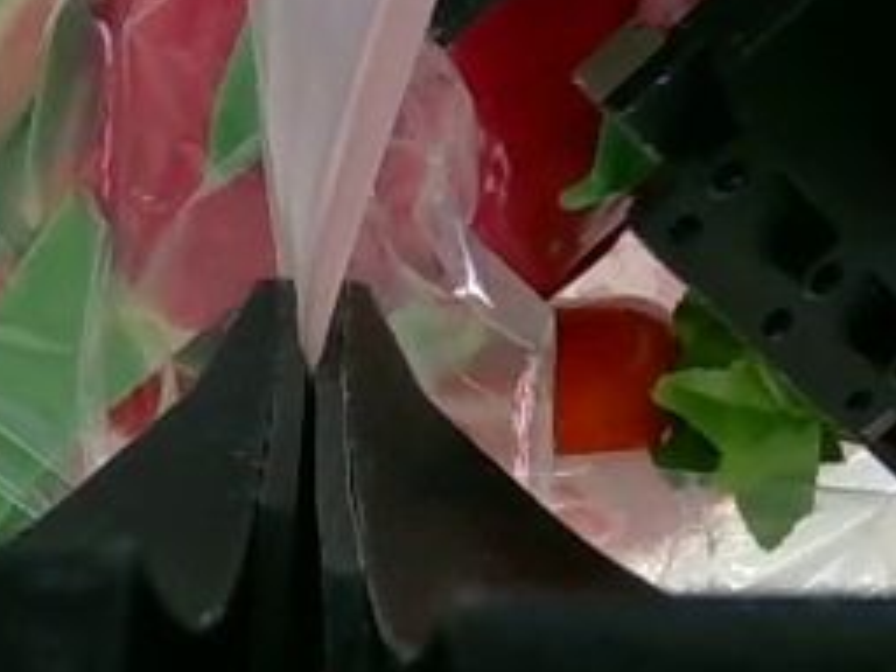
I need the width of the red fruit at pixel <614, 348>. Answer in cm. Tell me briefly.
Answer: 1.4 centimeters
